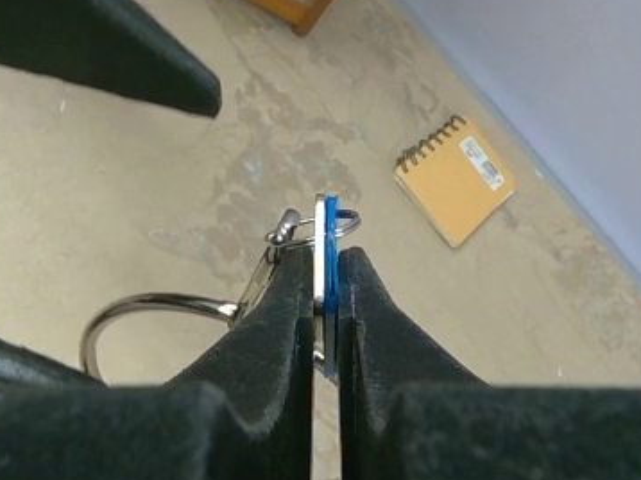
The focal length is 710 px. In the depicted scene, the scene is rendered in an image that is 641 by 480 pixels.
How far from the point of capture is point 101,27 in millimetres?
151

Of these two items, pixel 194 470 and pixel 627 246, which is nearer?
pixel 194 470

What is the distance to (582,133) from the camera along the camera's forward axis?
2.117 ft

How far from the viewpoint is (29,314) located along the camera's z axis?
1.373 feet

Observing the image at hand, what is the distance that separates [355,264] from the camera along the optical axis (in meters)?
0.131

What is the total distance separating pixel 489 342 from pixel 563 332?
0.082m

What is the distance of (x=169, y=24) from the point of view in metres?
0.531

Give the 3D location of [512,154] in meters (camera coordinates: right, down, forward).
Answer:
(0.180, -0.080, 0.651)

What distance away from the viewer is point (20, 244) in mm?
429

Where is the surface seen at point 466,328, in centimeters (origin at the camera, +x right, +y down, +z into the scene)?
(11.4, 6.9, 55.5)

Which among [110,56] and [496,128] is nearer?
[110,56]

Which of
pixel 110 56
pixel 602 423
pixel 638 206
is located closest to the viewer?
pixel 602 423

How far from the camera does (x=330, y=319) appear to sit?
108 millimetres

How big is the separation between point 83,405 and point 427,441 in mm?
17

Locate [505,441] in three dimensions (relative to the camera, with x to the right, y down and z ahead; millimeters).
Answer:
(9, 9, 34)

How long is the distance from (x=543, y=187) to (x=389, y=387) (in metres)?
0.609

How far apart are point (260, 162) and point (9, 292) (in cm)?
19.6

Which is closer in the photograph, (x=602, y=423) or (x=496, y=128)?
(x=602, y=423)

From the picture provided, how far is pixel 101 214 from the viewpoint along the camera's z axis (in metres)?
0.458

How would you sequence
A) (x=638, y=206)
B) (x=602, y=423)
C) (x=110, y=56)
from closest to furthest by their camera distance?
(x=602, y=423) < (x=110, y=56) < (x=638, y=206)

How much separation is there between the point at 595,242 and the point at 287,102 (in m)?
0.321

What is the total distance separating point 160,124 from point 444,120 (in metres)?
0.259

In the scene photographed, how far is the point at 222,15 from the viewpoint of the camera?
55.7 centimetres
